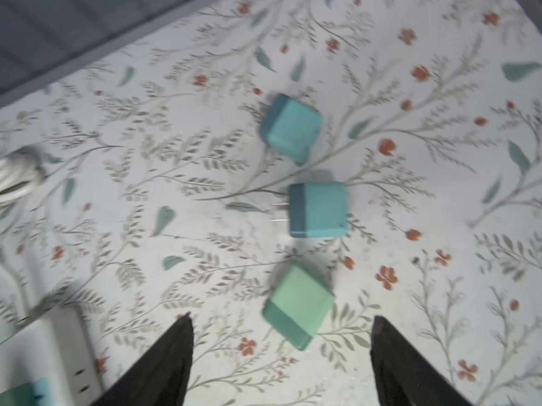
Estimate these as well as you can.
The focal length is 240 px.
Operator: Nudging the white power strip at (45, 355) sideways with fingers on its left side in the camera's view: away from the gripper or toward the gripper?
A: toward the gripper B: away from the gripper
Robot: A
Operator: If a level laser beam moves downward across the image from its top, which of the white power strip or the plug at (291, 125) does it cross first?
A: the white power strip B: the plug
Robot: B
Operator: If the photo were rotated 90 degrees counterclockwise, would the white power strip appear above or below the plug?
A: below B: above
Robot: A
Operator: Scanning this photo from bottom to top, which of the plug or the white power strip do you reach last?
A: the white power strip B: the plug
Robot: B
